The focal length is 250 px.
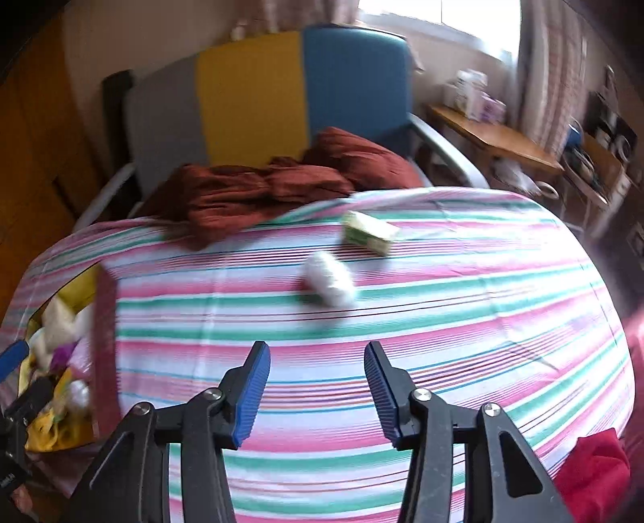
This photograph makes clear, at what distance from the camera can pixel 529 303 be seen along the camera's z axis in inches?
9.95

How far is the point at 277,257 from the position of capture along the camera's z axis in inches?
12.69

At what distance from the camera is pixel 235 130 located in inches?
28.28

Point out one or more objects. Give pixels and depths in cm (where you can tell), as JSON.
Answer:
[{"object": "white wad", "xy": [330, 278], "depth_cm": 26.0}, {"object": "box", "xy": [77, 290]}, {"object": "carton", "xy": [368, 233], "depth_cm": 30.3}]

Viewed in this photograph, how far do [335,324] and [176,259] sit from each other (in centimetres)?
25.3

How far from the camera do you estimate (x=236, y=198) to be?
0.344 meters

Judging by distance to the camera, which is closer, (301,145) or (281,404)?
(281,404)

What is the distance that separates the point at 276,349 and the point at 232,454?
11.8 cm

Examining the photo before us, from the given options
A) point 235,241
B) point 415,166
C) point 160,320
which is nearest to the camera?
point 160,320

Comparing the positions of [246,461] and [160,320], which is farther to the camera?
[160,320]

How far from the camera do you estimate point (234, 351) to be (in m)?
0.243

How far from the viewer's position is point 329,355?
0.239m

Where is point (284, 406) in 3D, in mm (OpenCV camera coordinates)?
(-29, 116, 209)

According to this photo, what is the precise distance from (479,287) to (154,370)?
41.6 centimetres

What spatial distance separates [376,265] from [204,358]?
0.232m

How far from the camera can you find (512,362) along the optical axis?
20.9 cm

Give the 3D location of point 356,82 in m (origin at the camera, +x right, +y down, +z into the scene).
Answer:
(0.132, -0.665, 0.621)

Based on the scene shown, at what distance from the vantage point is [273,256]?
322 millimetres
